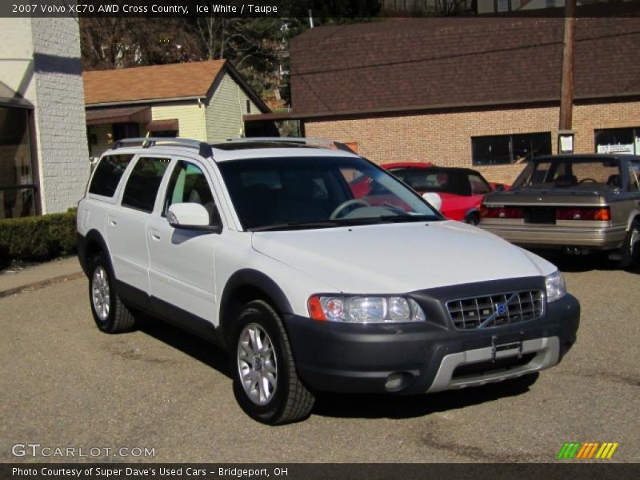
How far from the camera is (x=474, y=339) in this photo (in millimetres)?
4602

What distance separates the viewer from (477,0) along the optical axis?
204 ft

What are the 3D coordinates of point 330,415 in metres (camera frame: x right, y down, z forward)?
(0.07, 1.18, 5.29)

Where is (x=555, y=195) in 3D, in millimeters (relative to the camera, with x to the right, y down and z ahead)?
(3161, -596, 10602)

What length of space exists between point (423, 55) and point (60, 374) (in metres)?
25.1

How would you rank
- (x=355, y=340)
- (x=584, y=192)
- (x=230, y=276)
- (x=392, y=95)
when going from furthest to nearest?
(x=392, y=95) > (x=584, y=192) > (x=230, y=276) > (x=355, y=340)

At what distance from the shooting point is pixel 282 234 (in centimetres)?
538

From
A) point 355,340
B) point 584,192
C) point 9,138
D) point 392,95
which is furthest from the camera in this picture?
point 392,95

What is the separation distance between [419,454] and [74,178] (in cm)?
1326

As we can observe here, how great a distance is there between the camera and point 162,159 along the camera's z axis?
6.82 meters

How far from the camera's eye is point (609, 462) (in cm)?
439

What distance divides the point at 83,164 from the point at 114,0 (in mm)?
29955

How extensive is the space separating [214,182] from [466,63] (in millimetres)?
24773

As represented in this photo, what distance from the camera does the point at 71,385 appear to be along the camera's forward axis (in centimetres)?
621

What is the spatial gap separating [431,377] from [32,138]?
1253 centimetres

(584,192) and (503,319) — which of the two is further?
(584,192)

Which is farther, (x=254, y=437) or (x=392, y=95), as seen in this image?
(x=392, y=95)

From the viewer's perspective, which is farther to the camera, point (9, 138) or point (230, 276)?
point (9, 138)

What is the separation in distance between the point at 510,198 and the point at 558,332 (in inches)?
247

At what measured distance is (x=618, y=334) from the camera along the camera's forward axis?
733cm

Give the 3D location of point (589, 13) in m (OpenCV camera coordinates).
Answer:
(10.48, -8.83, 30.77)

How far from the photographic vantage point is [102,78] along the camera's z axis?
3322 centimetres

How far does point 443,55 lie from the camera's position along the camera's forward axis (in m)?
29.3
